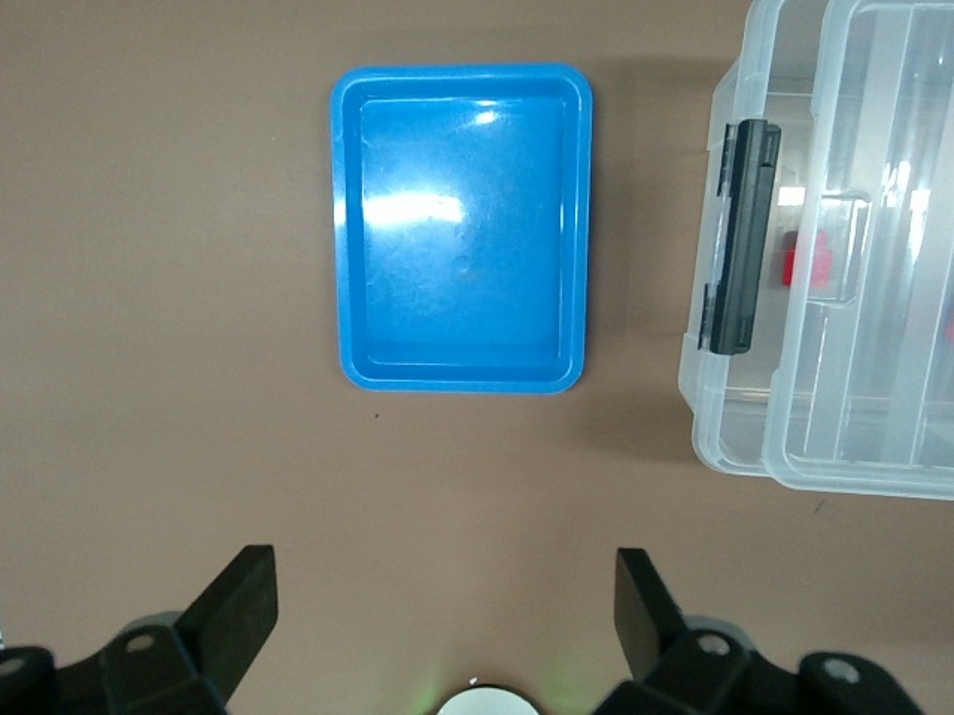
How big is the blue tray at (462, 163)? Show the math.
True span: about 32.5 cm
Opposite edges: (461, 67), (461, 391)
Span in pixels = 391 - 67 = 324 px
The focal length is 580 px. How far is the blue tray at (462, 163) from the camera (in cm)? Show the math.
Distance = focal length * true span / span in pixels = 580 * 32.5 / 324 = 58.2 cm
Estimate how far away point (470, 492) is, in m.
0.675
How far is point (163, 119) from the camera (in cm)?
61.8
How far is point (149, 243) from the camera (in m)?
0.645
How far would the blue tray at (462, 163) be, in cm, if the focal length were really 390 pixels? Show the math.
Distance = focal length * true span / span in pixels = 390 * 32.5 / 324 = 39.1 cm
